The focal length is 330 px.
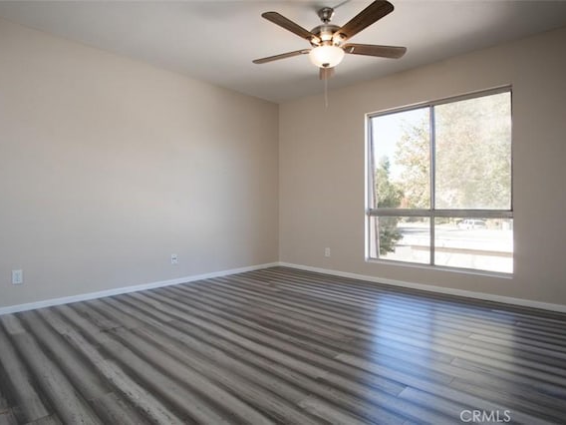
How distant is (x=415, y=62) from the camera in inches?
161

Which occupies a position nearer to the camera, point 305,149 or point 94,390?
point 94,390

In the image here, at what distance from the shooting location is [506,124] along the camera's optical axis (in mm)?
3695

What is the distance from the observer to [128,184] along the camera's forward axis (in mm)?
3919

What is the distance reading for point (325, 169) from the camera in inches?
205

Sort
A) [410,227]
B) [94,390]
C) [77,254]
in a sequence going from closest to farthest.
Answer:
[94,390], [77,254], [410,227]

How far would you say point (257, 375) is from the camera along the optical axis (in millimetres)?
2012

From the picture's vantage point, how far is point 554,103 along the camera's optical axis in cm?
336

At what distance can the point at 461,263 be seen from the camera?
4.02 meters

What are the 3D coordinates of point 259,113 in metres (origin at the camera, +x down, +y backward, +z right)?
(-1.64, -5.51, -0.39)

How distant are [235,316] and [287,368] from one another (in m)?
1.09

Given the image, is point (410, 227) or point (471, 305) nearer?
point (471, 305)

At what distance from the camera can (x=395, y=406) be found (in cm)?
171

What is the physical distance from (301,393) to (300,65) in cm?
364

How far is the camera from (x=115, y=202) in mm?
3807

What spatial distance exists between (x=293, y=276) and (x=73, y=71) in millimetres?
3679

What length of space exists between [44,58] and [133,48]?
865 mm

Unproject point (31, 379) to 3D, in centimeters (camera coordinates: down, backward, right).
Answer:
(98, -193, -148)

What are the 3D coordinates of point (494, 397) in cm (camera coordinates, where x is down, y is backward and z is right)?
(99, -181, 113)

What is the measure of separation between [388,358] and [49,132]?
3705 millimetres

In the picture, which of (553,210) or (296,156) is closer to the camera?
(553,210)

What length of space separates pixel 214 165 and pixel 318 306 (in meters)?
2.59

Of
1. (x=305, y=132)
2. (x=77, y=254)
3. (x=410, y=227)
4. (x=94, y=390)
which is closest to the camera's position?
(x=94, y=390)
